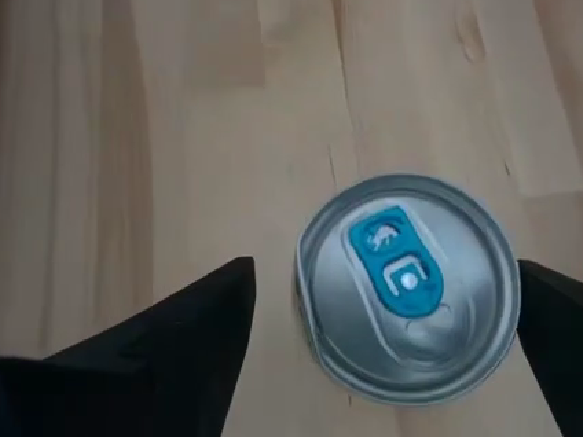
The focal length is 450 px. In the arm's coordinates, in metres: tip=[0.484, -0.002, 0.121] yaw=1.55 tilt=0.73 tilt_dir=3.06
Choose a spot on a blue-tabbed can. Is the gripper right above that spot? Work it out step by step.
Blue-tabbed can: pixel (407, 286)
Spot straight below the gripper: (394, 283)
Gap right in the picture ≈ 0.001 m
Gap up in the picture ≈ -0.003 m
Picture right, in the arm's axes = (cos(yaw), sin(yaw)) = (cos(1.55), sin(1.55)) = (0.021, 1.000)
Picture up, in the arm's axes = (-sin(yaw), cos(yaw)) = (-1.000, 0.021)
Move = gap right × picture right + gap up × picture up = 0.001 × (0.021, 1.000) + (-0.003) × (-1.000, 0.021) = (0.003, 0.001) m
New position = tip + move = (0.484, -0.002) + (0.003, 0.001) = (0.487, -0.001) m
Length of the move = √(0.003² + 0.001²) = 0.003 m
Lined up (within 0.02 m)? 0.003 < 0.02, so yes
